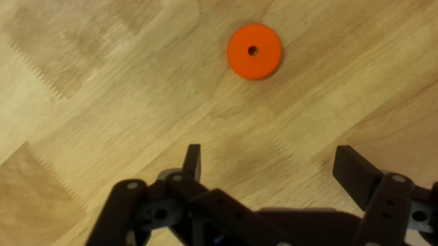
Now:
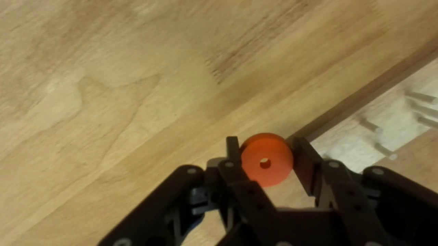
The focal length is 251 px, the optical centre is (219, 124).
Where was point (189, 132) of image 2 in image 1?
[322, 44]
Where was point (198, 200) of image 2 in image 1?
on the gripper
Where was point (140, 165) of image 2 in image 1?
[261, 92]
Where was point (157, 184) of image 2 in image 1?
[279, 117]
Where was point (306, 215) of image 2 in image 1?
on the gripper
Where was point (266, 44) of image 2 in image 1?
out of view
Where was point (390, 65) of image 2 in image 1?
out of view
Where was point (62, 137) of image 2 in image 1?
[174, 59]
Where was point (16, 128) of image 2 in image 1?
[126, 51]
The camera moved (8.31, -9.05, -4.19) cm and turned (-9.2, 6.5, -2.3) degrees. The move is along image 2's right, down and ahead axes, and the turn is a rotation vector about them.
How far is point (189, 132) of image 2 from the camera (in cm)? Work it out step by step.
Match in image 1: (322, 44)
Lens distortion: small
Corrected for the turn = (322, 44) rotated by (9.2, -6.5, 2.3) degrees = (299, 5)
Shift in y = 5 − 132 = -127 px
Pixels from centre = 5 − 124 = -119 px
Depth = (focal length × move down − pixels from centre × move ahead) / shift = (251 × (-9.05) − (-119) × (-4.19)) / (-127) = (-2271.55 − 498.61) / (-127) = -2770.16 / (-127) = 21.8 cm
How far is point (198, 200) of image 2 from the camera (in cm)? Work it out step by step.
Match in image 1: it moves with the camera, so can't triangulate
Estimated depth ≈ 11.6 cm
